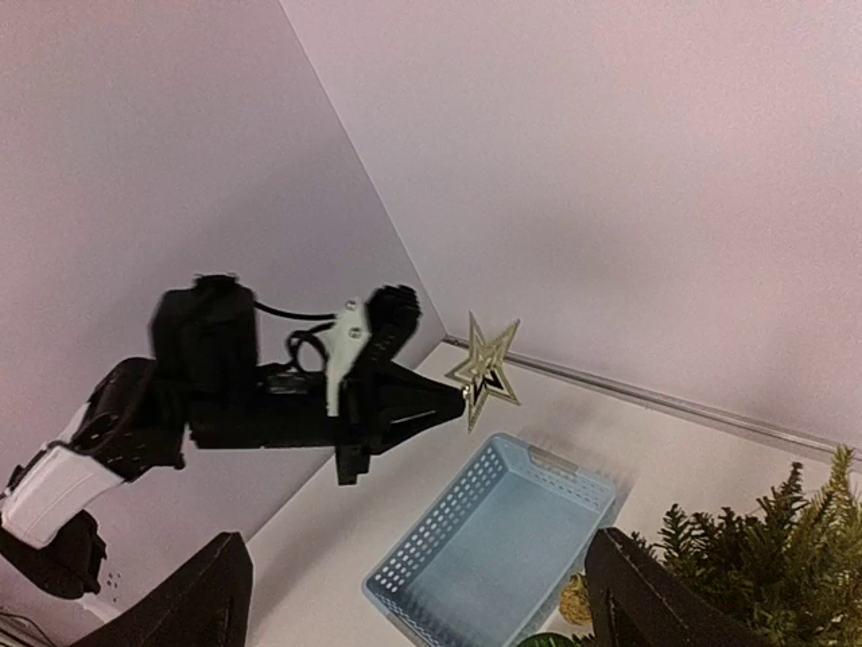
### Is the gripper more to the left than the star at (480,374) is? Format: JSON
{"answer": true}

